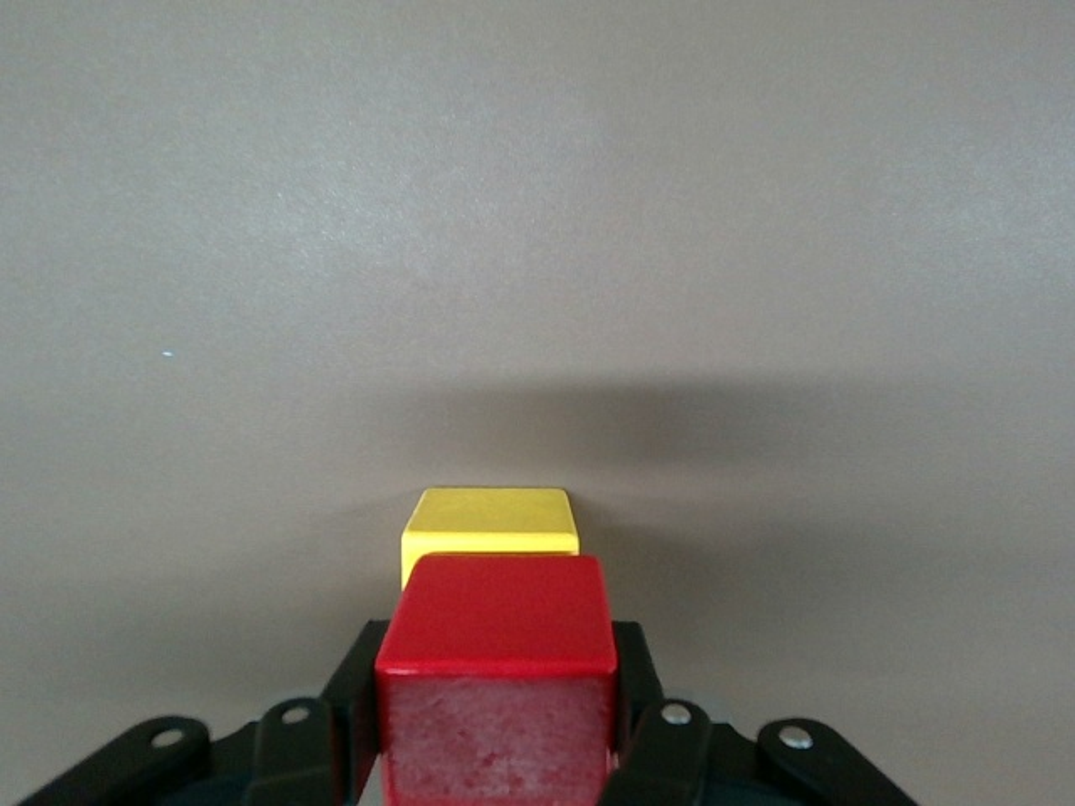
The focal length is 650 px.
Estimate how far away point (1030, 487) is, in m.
0.235
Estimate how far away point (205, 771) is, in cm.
10.5
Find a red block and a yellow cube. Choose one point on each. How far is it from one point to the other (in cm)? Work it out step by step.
Red block: at (498, 650), depth ≈ 13.7 cm
Yellow cube: at (457, 519), depth ≈ 19.7 cm
Offset across the image ≈ 2.4 cm
Depth offset = 19.7 - 13.7 = 6.0 cm
Distance = √(offset across the image² + depth offset²) = √(2.4² + 6.0²) = 6.5 cm
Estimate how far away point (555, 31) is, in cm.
20.4
